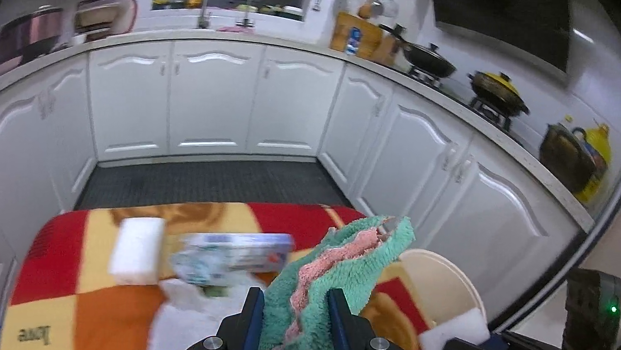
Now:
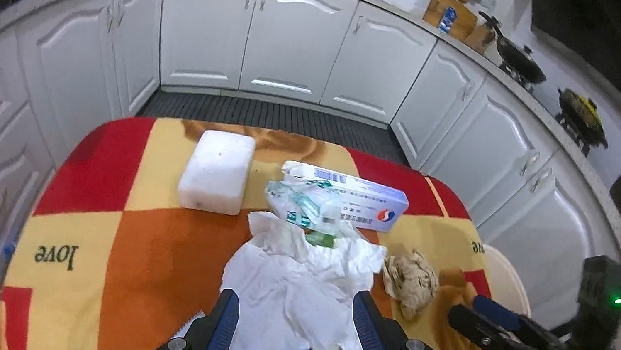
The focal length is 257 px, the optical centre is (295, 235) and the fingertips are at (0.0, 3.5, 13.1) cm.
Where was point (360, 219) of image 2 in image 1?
[255, 266]
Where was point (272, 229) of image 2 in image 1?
[178, 292]
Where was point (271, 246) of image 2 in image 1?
[181, 304]
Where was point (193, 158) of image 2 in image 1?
[119, 244]
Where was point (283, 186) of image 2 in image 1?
[182, 255]
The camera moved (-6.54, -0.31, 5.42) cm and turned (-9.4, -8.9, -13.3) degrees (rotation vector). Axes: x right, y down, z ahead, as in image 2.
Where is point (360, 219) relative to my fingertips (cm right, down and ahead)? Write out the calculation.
Match in image 1: (255, 266)
Lens distortion: small
Corrected for the turn = (255, 266) rotated by (9.4, 8.9, 13.3) degrees = (294, 219)
Shift in x = 294 − 360 = -66 px
Pixels from centre = 294 − 295 = -1 px
Depth = (focal length × move right − pixels from centre × move ahead) ÷ shift = (257 × (-6.54) − (-1) × 5.42) ÷ (-66) = (-1680.78 − (-5.42)) ÷ (-66) = -1675.36 ÷ (-66) = 25.4 cm
Right of the camera ≈ 6.6 cm
Down from the camera ≈ -1.6 cm
From the fingertips = (right, down, depth) − fingertips = (6.6, -1.6, 25.4) − (0.0, 3.5, 13.1) = (6.6, -5.1, 12.3) cm
Between the fingers? no
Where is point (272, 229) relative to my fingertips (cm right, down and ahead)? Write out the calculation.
Match in image 1: (178, 292)
Lens distortion: too large to triangulate
Depth by eye ≈ 19.9 cm
Right of the camera = (x − centre x) × depth ÷ focal length = (272 − 295) × 19.9 ÷ 257 = -1.8 cm
Down from the camera = (y − centre y) × depth ÷ focal length = (229 − 235) × 19.9 ÷ 257 = -0.5 cm
From the fingertips = (right, down, depth) − fingertips = (-1.8, -0.5, 19.9) − (0.0, 3.5, 13.1) = (-1.8, -4.0, 6.8) cm
Between the fingers? no
